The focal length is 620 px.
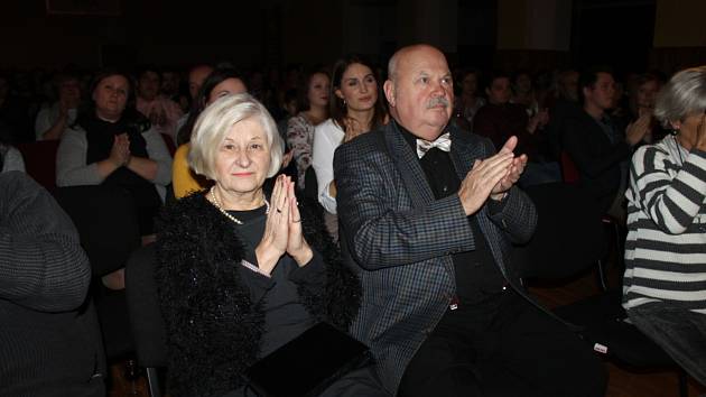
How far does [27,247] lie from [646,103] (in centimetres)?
442

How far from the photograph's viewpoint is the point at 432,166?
2.33 meters

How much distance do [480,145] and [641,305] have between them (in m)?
0.86

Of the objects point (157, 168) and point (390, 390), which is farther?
point (157, 168)

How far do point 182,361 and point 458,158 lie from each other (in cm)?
125

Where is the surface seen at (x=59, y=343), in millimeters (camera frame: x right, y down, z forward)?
(-843, 417, 1770)

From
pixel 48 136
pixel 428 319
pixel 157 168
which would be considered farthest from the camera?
pixel 48 136

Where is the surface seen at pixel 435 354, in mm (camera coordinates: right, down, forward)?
(271, 515, 2027)

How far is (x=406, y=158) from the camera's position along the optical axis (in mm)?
2240

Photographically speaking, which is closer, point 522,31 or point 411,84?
point 411,84

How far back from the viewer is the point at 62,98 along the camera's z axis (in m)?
5.28

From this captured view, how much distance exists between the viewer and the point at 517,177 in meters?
2.10

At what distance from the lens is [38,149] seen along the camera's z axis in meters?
3.92

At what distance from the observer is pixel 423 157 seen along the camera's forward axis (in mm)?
2328

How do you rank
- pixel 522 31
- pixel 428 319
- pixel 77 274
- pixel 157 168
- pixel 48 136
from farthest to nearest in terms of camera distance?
pixel 522 31
pixel 48 136
pixel 157 168
pixel 428 319
pixel 77 274

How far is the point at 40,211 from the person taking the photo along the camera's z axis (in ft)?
5.88

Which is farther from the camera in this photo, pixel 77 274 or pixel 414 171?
pixel 414 171

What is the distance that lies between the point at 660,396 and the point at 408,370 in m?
1.64

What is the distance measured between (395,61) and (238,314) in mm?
1128

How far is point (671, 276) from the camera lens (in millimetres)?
2270

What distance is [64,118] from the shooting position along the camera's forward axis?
518 centimetres

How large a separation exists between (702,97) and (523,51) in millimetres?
8486

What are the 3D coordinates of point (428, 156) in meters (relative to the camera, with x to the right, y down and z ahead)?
(0.29, -0.16, 2.34)
